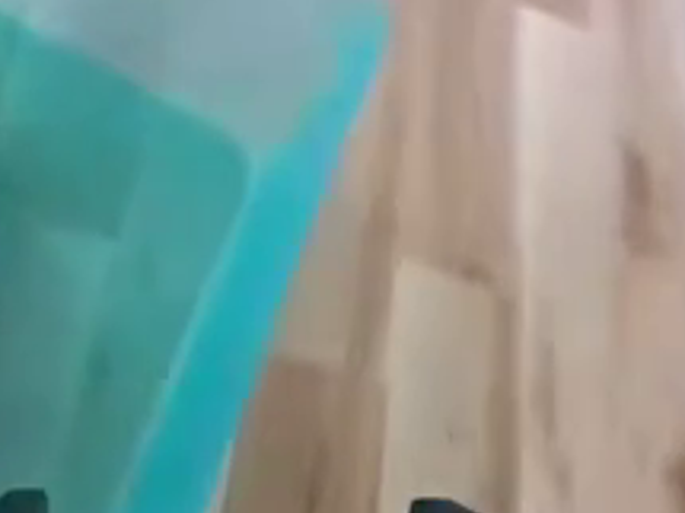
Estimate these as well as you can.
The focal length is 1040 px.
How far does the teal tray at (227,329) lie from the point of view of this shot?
about 29.4 centimetres
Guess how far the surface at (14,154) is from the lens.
about 29.2 centimetres
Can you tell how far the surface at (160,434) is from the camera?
about 26.6 centimetres
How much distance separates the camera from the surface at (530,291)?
about 35.6 centimetres
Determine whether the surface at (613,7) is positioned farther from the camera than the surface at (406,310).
yes
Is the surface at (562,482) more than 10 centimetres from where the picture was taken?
yes
